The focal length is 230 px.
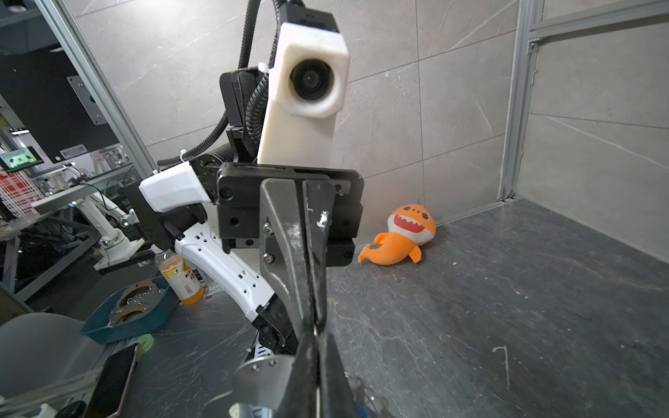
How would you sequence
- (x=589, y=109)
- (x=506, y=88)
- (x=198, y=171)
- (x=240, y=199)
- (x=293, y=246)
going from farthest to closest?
(x=506, y=88)
(x=589, y=109)
(x=198, y=171)
(x=240, y=199)
(x=293, y=246)

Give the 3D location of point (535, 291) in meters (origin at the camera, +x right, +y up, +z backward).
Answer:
(0.439, -0.156, -0.475)

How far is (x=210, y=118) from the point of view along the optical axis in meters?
0.591

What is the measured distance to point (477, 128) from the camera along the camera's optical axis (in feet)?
2.318

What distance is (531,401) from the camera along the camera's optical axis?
0.344m

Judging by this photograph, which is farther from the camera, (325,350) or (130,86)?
(130,86)

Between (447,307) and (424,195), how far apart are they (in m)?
0.373

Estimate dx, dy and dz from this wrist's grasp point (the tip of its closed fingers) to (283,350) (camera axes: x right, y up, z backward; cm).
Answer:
(-6.2, -18.1, -31.7)

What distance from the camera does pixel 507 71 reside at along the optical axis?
0.653 m

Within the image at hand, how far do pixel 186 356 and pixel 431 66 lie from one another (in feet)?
3.013

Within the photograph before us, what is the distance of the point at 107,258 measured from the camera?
1042mm

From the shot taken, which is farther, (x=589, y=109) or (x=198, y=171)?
(x=589, y=109)

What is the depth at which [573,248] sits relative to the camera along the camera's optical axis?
0.536 meters

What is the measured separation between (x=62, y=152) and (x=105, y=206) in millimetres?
504

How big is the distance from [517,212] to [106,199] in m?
1.533

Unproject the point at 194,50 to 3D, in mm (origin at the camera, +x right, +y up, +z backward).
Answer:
(-283, 338, -531)

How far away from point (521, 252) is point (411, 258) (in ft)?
0.821

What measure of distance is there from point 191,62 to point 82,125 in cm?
37.2

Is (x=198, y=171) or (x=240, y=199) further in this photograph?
(x=198, y=171)

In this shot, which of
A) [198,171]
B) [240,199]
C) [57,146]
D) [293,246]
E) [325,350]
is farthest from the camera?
[57,146]

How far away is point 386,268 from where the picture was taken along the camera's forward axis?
632mm

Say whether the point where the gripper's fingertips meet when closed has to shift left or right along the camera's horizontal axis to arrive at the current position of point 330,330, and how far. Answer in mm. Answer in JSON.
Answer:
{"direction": "right", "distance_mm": 26}

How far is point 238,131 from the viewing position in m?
0.230

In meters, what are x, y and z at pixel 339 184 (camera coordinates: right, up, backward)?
(0.014, 0.017, -0.171)

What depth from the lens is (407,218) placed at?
637 mm

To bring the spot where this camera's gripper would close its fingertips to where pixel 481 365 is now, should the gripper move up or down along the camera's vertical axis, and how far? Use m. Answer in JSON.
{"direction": "down", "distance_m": 0.196}

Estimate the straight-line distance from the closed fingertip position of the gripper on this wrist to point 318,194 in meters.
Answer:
0.076
